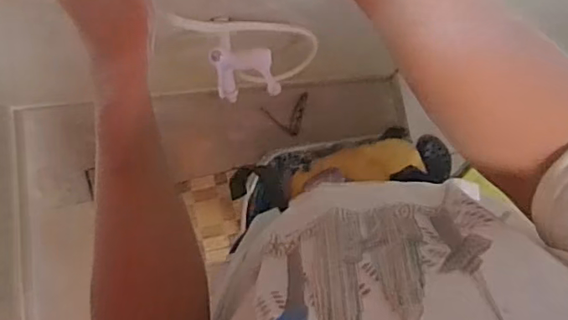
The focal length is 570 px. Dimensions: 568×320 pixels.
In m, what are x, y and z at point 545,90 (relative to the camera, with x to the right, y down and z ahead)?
(0.164, -0.043, 0.354)

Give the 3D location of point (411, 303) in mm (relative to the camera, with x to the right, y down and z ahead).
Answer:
(68, 76, 300)

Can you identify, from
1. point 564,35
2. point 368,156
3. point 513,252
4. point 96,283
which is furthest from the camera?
point 564,35

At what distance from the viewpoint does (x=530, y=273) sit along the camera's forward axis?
0.921 ft

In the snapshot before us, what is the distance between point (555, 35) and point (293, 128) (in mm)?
815

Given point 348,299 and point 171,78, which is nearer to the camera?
point 348,299

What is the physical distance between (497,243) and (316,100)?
1473 millimetres

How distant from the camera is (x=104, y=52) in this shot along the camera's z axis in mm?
406

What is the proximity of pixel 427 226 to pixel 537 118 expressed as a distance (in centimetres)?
11.6

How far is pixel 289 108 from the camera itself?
5.832 ft

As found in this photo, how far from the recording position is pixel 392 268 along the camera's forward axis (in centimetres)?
35.2

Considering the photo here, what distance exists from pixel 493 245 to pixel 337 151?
1065mm

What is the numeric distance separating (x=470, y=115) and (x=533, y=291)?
0.14 metres

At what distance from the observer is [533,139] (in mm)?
351

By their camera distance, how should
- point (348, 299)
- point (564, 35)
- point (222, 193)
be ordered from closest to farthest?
1. point (348, 299)
2. point (564, 35)
3. point (222, 193)

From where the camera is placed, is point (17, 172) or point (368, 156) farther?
point (17, 172)

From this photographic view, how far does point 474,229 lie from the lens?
35.5 cm

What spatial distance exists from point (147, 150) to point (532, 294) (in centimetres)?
28.7

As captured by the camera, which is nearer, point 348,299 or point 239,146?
point 348,299

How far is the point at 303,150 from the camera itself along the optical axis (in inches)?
54.52

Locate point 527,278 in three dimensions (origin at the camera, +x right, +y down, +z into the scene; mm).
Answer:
(119, 58, 276)

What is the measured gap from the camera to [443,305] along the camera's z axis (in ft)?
0.94

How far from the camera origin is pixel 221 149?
1769 mm
